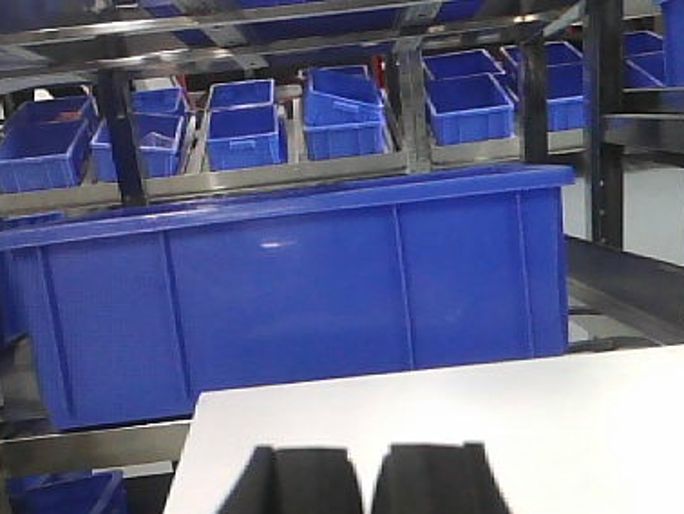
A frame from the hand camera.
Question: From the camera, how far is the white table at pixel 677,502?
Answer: 48.2 cm

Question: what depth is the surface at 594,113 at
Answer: 135.7 cm

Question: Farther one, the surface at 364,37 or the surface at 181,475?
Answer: the surface at 364,37

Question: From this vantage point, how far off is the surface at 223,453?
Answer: 58.7 cm

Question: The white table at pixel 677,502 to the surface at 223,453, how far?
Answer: 28.1 cm

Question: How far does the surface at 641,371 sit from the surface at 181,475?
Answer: 32.7 cm

